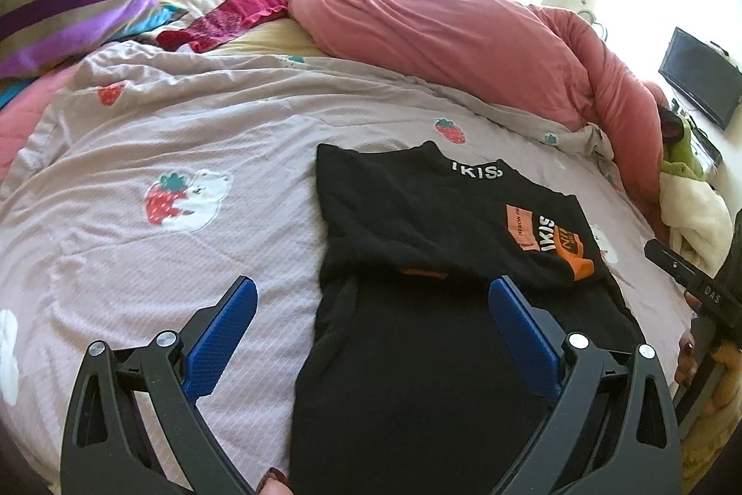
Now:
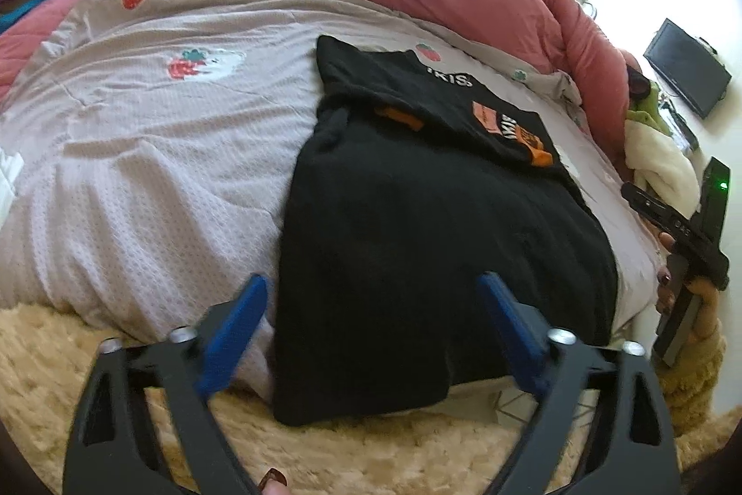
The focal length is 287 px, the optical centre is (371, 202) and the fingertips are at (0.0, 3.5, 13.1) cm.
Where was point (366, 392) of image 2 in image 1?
out of view
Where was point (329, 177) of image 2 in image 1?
[333, 424]
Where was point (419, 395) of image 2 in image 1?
out of view
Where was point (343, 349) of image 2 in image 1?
out of view
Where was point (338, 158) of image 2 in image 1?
[343, 384]
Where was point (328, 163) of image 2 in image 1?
[331, 397]
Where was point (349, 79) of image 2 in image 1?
[356, 220]
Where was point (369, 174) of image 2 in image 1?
[382, 400]
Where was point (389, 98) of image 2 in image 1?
[405, 257]
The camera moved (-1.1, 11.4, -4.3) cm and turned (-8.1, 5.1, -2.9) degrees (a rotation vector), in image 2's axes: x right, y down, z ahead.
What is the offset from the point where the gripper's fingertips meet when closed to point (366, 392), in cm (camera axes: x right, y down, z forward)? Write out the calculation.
Same point in image 1: out of view, so can't triangulate
Depth ≈ 13.7 cm
Right of the camera ≈ -0.3 cm
Down from the camera ≈ 10.8 cm
Offset = (right, down, depth) - fingertips = (-0.3, 10.8, 13.7) - (0.0, 3.5, 13.1) = (-0.3, 7.3, 0.6) cm
Between the fingers? no
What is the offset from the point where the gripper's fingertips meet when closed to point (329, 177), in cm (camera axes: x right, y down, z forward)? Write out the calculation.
Same point in image 1: (333, 424)
Lens distortion: too large to triangulate
Depth ≈ 17.9 cm
Right of the camera = (x - centre x) * depth / focal length = (329 - 371) * 17.9 / 287 = -2.6 cm
Down from the camera = (y - centre y) * depth / focal length = (177 - 202) * 17.9 / 287 = -1.6 cm
Offset = (right, down, depth) - fingertips = (-2.6, -1.6, 17.9) - (0.0, 3.5, 13.1) = (-2.6, -5.1, 4.8) cm
Between the fingers? no
